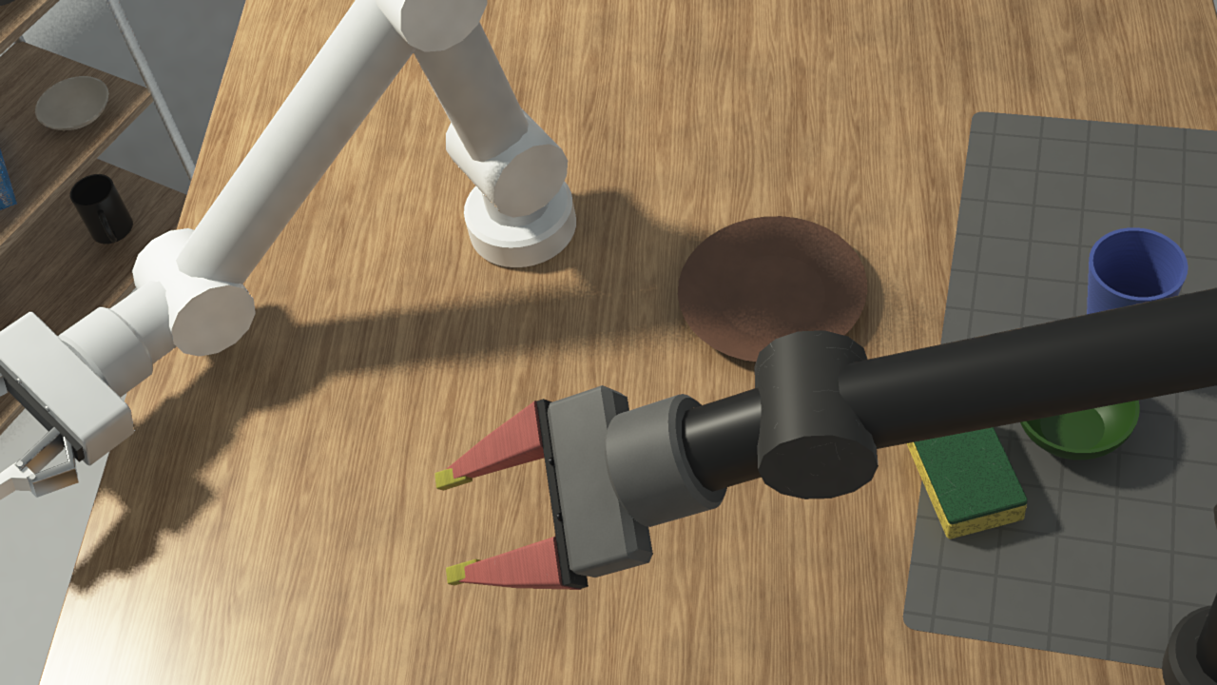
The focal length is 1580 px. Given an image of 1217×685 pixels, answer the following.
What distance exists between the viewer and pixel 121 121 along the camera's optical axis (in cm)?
257.6

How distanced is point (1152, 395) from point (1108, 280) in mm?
473

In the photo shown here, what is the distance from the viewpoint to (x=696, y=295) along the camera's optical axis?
1.357 m

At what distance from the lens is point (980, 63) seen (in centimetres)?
150.5

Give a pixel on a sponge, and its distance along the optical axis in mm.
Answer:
(970, 481), 1196 mm

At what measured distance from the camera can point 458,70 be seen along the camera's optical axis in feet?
4.046

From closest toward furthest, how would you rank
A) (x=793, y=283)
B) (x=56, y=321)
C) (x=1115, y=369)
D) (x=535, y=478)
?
(x=1115, y=369) < (x=535, y=478) < (x=793, y=283) < (x=56, y=321)

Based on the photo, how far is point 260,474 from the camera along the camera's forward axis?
1.309 metres

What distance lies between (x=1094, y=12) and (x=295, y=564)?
91.4 cm

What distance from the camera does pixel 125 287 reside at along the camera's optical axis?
2.726 meters

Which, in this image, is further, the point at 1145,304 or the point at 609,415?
the point at 609,415

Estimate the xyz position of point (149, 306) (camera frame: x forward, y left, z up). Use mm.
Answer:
(1296, 376, 29)

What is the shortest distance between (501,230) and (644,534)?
546 mm

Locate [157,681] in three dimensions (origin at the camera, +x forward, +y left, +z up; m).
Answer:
(1.203, 0.343, -0.258)

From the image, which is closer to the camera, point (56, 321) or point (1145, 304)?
point (1145, 304)

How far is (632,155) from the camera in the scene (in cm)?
148.3

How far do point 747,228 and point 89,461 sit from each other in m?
0.585

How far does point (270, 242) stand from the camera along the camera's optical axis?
130.0 centimetres
